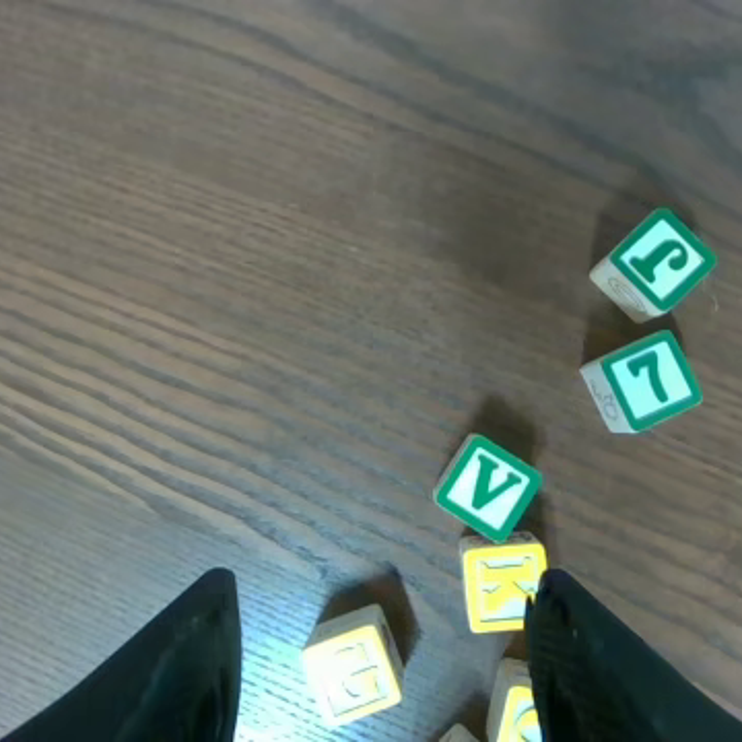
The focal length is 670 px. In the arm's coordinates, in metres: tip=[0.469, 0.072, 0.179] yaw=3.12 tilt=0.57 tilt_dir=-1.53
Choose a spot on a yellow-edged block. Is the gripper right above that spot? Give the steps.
Yellow-edged block: at (503, 567)
Going straight down, the gripper lands at: (392, 503)
Offset right in the image: about 0.041 m
Offset up in the image: about -0.020 m
Image right, in the arm's axes = (cos(yaw), sin(yaw)) = (cos(3.12), sin(3.12)) = (-1.000, 0.022)
Image up, in the arm's axes = (-sin(yaw), cos(yaw)) = (-0.022, -1.000)
Move = offset right * image right + offset up * image up = 0.041 * (-1.000, 0.022) + (-0.020) * (-0.022, -1.000) = (-0.041, 0.021) m
Target = tip + move = (0.469, 0.072) + (-0.041, 0.021) = (0.428, 0.093) m
Distance to move = sqrt((-0.041)^2 + 0.021^2) = 0.046 m
Lined up (within 0.02 m)? 0.046 >= 0.02, so no
